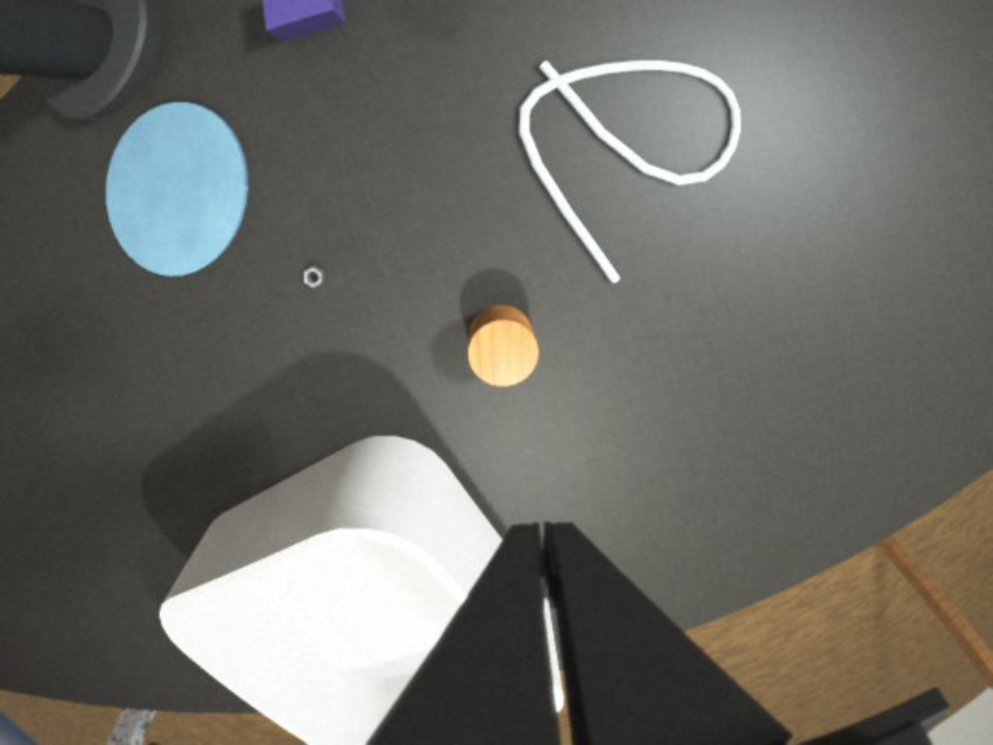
Q1. Which one's closer to my fingers, the cylinder located at x=501, y=346 or the nut located at x=307, y=277?
A1. the cylinder

Q2. What three-part shift, in the hand's frame, reaches the bin located at x=339, y=598?
A2. 0.128 m left; 0.210 m down; 0.167 m forward

Q3. how far is the coaster located at x=177, y=188 in front of gripper along the direction its pointing
A3. around 0.163 m

Q4. How much more must the gripper move forward for its fingers to be level with the block located at x=301, y=16?
A4. around 0.143 m

Q5. Side of the block located at x=301, y=16 with respect to the end effector: left or right?
A5. left

Q6. how much further does the gripper need to advance to be level with the surface at x=349, y=686
A6. around 0.153 m

Q7. my fingertips and the surface at x=180, y=163: how far apart?
A7. around 0.265 m

Q8. The coaster located at x=177, y=188: how far above or below the gripper axis, as the wrist camera sees it?
A8. 0.087 m up

